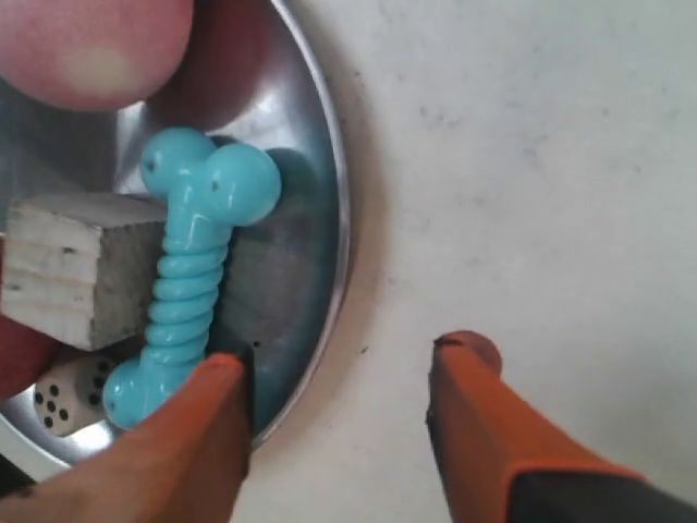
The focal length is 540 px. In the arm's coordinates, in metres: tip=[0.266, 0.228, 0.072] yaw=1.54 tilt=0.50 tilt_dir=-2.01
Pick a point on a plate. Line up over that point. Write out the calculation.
Plate: at (247, 84)
Where the gripper would land: (443, 299)
Error right in the image ~ -0.080 m
Error up in the image ~ 0.076 m
Image right, in the arm's axes = (cos(yaw), sin(yaw)) = (cos(1.54), sin(1.54)) = (0.031, 1.000)
Image up, in the arm's axes = (-sin(yaw), cos(yaw)) = (-1.000, 0.031)
Move = error right * image right + error up * image up = -0.080 * (0.031, 1.000) + 0.076 * (-1.000, 0.031) = (-0.078, -0.078) m
New position = tip + move = (0.266, 0.228) + (-0.078, -0.078) = (0.188, 0.150) m
Distance to move = sqrt((-0.078)**2 + (-0.078)**2) = 0.110 m
Lined up to begin with (within 0.02 m)? 0.110 >= 0.02, so no
